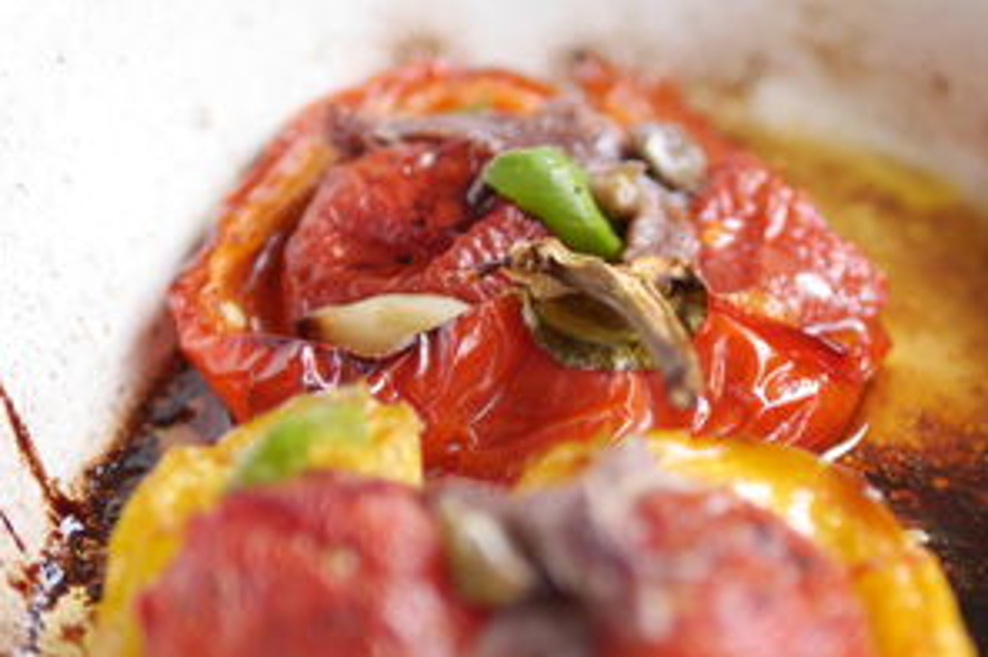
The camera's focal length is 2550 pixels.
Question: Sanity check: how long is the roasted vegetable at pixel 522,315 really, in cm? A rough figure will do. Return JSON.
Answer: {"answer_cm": 8}

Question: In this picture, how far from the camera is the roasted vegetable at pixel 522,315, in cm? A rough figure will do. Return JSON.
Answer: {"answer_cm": 31}

